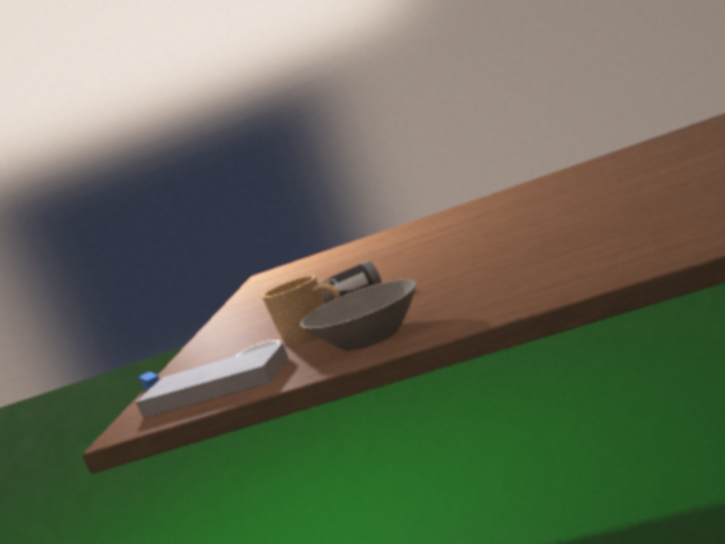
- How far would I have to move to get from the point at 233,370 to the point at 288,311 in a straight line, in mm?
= 135
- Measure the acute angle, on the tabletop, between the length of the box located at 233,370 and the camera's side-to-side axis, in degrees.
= 11
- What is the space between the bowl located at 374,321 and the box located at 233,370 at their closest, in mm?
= 49
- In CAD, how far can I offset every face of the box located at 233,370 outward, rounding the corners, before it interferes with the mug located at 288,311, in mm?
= 50
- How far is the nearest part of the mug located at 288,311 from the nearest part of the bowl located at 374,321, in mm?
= 7
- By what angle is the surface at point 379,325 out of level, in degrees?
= 50
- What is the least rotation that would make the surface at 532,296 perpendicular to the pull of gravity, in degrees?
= 0
